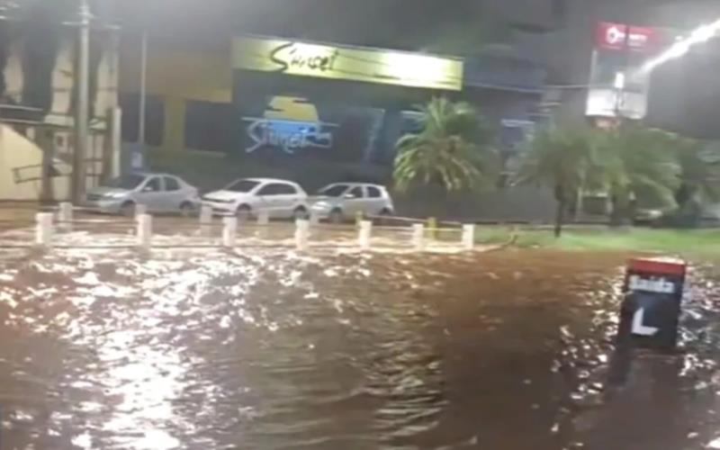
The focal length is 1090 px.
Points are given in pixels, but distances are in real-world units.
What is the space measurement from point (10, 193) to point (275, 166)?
10.1 meters

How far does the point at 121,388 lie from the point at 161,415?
101 cm

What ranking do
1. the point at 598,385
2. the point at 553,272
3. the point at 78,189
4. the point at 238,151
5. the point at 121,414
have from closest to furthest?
the point at 121,414 < the point at 598,385 < the point at 553,272 < the point at 78,189 < the point at 238,151

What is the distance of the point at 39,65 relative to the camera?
33.6m

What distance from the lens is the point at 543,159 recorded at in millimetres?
33094

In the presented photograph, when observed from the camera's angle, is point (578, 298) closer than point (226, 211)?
Yes

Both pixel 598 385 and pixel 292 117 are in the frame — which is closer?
pixel 598 385

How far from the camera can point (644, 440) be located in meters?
8.81

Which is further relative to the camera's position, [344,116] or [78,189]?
[344,116]

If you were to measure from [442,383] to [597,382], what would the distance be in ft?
5.67

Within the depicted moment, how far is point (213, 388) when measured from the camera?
32.1 ft

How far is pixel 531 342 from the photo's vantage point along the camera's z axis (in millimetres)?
13461

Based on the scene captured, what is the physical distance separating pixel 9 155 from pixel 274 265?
1560 cm

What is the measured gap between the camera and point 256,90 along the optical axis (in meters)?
39.7

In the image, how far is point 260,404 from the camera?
30.4 feet

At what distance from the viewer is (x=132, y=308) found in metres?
14.0

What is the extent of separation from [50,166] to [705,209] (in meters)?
24.0

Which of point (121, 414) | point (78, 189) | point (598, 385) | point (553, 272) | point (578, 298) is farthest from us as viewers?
point (78, 189)

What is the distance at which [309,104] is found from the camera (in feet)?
132

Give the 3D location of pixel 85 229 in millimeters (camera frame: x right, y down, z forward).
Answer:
(-6140, 91, 24406)

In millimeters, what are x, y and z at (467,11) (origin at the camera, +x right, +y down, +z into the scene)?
(4387, -8720, 44438)

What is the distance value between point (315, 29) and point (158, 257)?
24.1m

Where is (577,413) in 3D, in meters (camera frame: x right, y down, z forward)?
(1.93, 1.67, 9.65)
